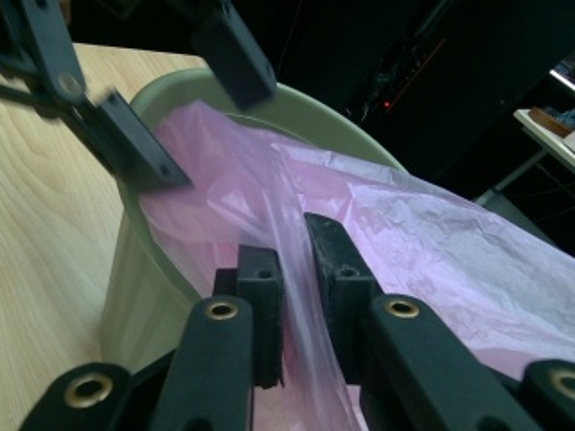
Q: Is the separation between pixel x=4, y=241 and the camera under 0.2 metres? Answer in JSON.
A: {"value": false}
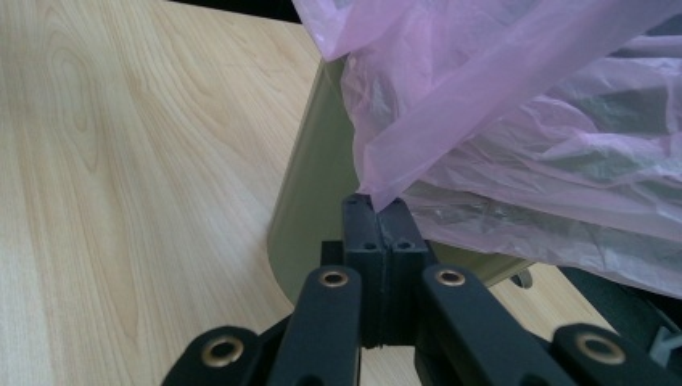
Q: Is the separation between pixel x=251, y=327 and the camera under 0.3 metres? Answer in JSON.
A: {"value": true}
